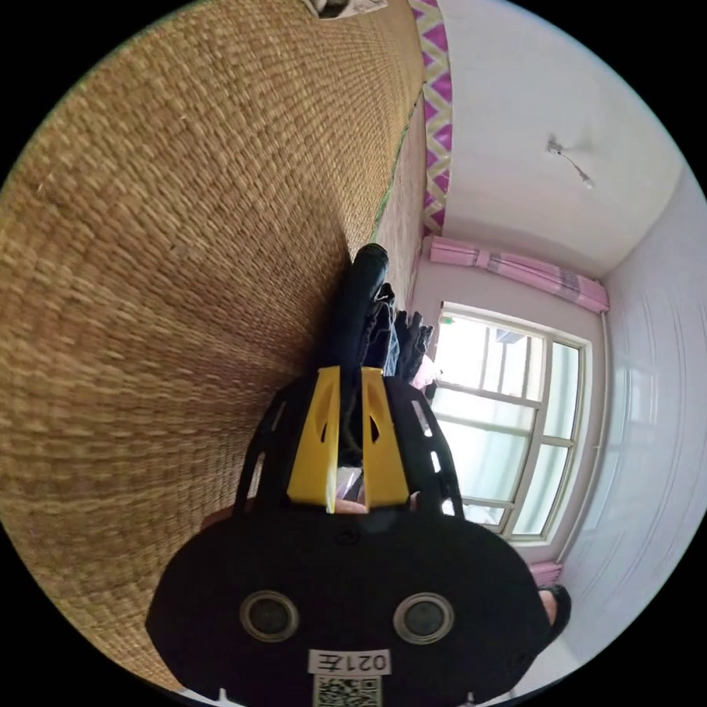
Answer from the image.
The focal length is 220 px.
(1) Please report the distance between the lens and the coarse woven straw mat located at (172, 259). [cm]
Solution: Around 6.0 cm
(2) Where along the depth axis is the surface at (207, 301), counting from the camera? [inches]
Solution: Around 3.2 in
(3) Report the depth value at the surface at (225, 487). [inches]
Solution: Around 4.4 in
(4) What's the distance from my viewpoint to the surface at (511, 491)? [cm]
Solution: Around 147.9 cm
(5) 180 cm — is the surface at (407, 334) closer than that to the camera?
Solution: Yes
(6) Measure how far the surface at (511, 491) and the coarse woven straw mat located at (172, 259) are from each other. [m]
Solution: Around 2.486 m
